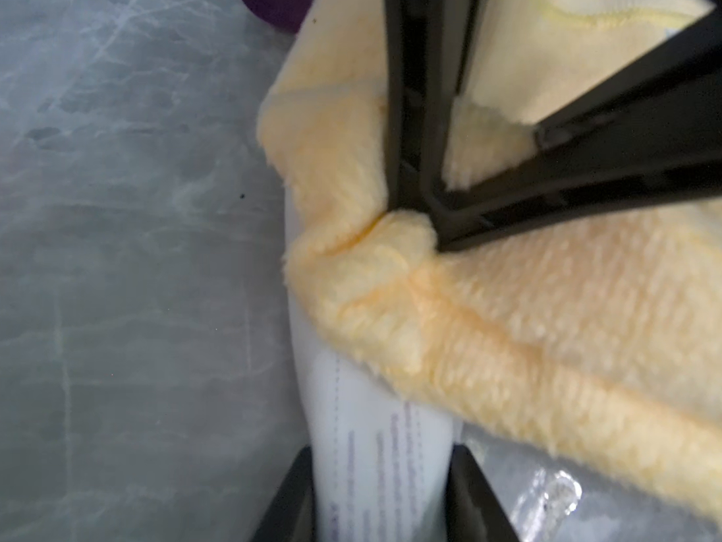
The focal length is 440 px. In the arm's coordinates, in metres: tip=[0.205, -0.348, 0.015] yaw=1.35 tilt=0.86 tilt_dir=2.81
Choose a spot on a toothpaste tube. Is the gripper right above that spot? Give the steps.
Toothpaste tube: pixel (385, 517)
Spot straight below the gripper: (390, 471)
Gap right in the picture ~ -0.003 m
Gap up in the picture ~ -0.006 m
Picture right, in the arm's axes = (cos(yaw), sin(yaw)) = (cos(1.35), sin(1.35)) = (0.219, 0.976)
Picture up, in the arm's axes = (-sin(yaw), cos(yaw)) = (-0.976, 0.219)
Move = gap right * picture right + gap up * picture up = -0.003 * (0.219, 0.976) + (-0.006) * (-0.976, 0.219) = (0.005, -0.004) m
Goal = tip + move = (0.205, -0.348) + (0.005, -0.004) = (0.210, -0.352) m
Distance to move = sqrt(0.005**2 + (-0.004)**2) = 0.006 m
Lined up (within 0.02 m)? 0.006 < 0.02, so yes
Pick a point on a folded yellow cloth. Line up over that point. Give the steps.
Folded yellow cloth: pixel (624, 326)
Spot straight below the gripper: (390, 471)
Gap right in the picture ~ 0.036 m
Gap up in the picture ~ 0.023 m
Picture right, in the arm's axes = (cos(yaw), sin(yaw)) = (cos(1.35), sin(1.35)) = (0.219, 0.976)
Picture up, in the arm's axes = (-sin(yaw), cos(yaw)) = (-0.976, 0.219)
Move = gap right * picture right + gap up * picture up = 0.036 * (0.219, 0.976) + 0.023 * (-0.976, 0.219) = (-0.015, 0.040) m
Goal = tip + move = (0.205, -0.348) + (-0.015, 0.040) = (0.190, -0.308) m
Distance to move = sqrt((-0.015)**2 + 0.040**2) = 0.043 m
Lined up to begin with (within 0.02 m)? 0.043 >= 0.02, so no
